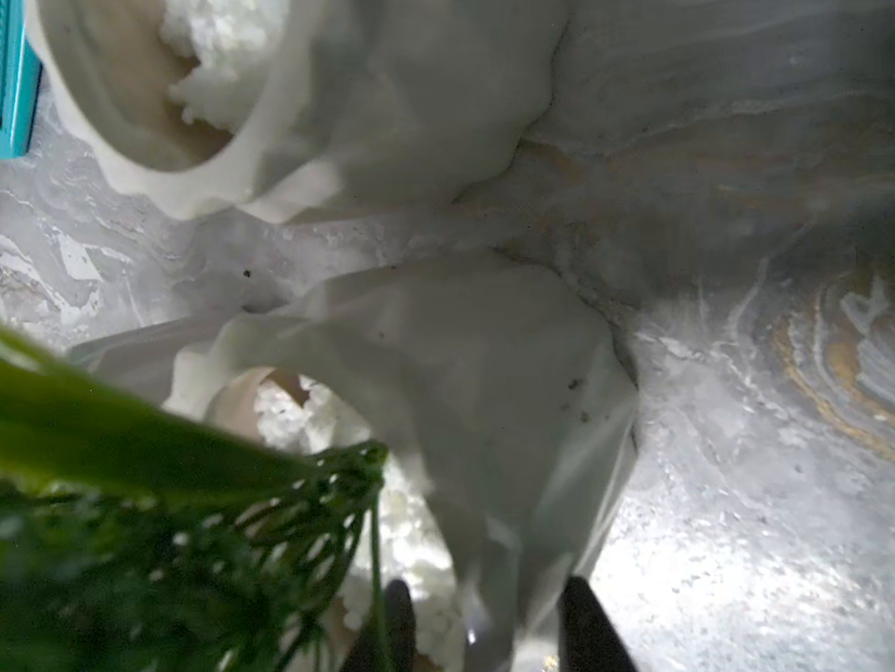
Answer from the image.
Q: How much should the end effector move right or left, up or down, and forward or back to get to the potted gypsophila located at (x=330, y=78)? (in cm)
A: 2.5 centimeters left; 8.1 centimeters up; 2.5 centimeters forward
